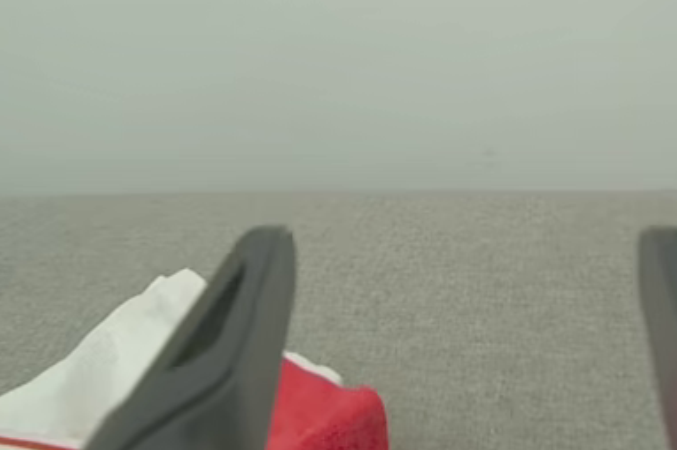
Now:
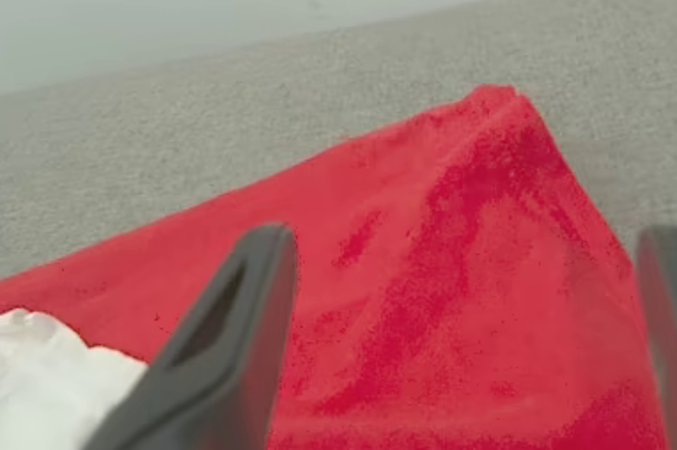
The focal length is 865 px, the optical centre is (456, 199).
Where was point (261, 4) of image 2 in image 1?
[442, 144]
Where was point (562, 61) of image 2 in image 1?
out of view
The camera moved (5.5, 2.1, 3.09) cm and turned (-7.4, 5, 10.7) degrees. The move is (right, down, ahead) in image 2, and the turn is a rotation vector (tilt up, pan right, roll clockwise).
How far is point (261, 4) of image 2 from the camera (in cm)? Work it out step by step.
In image 1: (442, 144)
Lens distortion: small
Corrected for the turn = (442, 144) rotated by (7.4, -5, -10.7) degrees = (345, 41)
Disparity in x = 345 − 261 = 84 px
Pixels from centre = 345 − 456 = -111 px
Depth = (focal length × move right − pixels from centre × move ahead) / disparity = (865 × 5.5 − (-111) × 3.09) / 84 = (4757.5 − (-342.99)) / 84 = 5100.49 / 84 = 60.7 cm
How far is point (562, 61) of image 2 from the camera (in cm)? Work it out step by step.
In image 1: out of view, so can't triangulate
Estimated depth ≈ 35.1 cm
